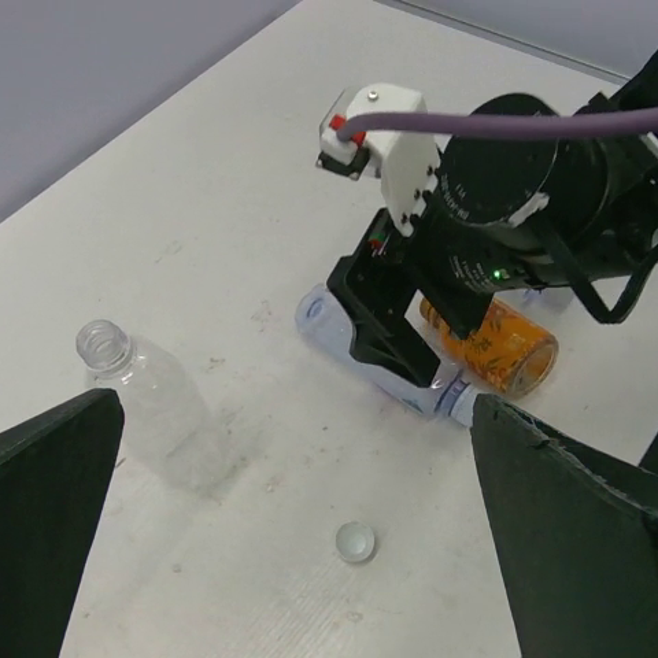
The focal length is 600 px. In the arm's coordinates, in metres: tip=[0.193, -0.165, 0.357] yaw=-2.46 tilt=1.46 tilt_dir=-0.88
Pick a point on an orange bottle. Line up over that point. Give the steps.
Orange bottle: pixel (509, 350)
Going straight down, the gripper lands at: (348, 614)
Error right in the image ≈ 0.134 m
Error up in the image ≈ 0.182 m
Image right, in the arm's axes = (cos(yaw), sin(yaw)) = (cos(-2.46), sin(-2.46)) = (-0.777, -0.630)
Image up, in the arm's axes = (-sin(yaw), cos(yaw)) = (0.630, -0.777)
Move = error right · image right + error up · image up = 0.134 · (-0.777, -0.630) + 0.182 · (0.630, -0.777) = (0.011, -0.226) m
New position = tip + move = (0.193, -0.165) + (0.011, -0.226) = (0.204, -0.391) m
Length of the move = √(0.011² + (-0.226)²) = 0.226 m
Lined up to begin with (within 0.02 m)? 0.226 ≥ 0.02, so no
